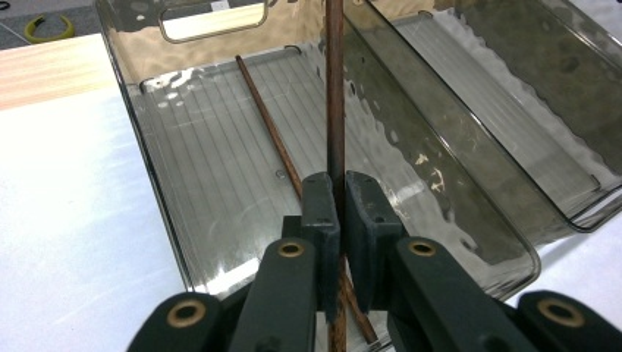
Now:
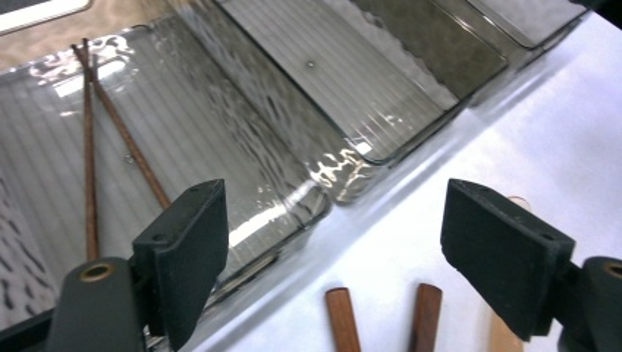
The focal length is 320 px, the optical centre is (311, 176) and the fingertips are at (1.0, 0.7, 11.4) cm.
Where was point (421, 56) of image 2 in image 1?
[563, 115]
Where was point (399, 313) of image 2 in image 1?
out of view
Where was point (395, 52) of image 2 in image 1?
[536, 106]
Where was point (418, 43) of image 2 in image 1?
[564, 102]
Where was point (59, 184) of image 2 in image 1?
[216, 187]
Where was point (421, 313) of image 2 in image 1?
out of view
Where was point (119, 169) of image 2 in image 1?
[270, 183]
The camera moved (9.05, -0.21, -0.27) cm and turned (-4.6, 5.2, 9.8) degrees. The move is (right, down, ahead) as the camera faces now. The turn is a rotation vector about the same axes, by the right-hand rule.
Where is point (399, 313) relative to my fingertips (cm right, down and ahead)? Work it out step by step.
Match in image 1: out of view, so can't triangulate
Depth by eye ~ 22.1 cm
Right of the camera = (x - centre x) * depth / focal length = (399 - 311) * 22.1 / 320 = 6.1 cm
Down from the camera = (y - centre y) * depth / focal length = (313 - 176) * 22.1 / 320 = 9.5 cm
From the fingertips = (right, down, depth) - fingertips = (6.1, 9.5, 22.1) - (1.0, 0.7, 11.4) = (5.1, 8.8, 10.7) cm
Is that point where the fingertips would close? no
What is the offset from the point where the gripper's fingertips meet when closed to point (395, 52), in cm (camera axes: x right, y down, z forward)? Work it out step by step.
Match in image 1: (536, 106)
Lens distortion: small
With the camera's turn undone = (536, 106) rotated by (4.6, -5.2, -9.8) degrees = (484, 49)
Shift in x = 484 - 395 = 89 px
Pixels from centre = 484 - 311 = 173 px
Depth = (focal length * move right - pixels from centre * move ahead) / shift = (320 * 9.05 - 173 * (-0.27)) / 89 = (2896 - (-46.71)) / 89 = 2942.71 / 89 = 33.1 cm
Right of the camera ~ 8.8 cm
Down from the camera ~ -13.0 cm
From the fingertips = (right, down, depth) - fingertips = (8.8, -13.0, 33.1) - (1.0, 0.7, 11.4) = (7.8, -13.7, 21.7) cm
Is that point where the fingertips would close? no
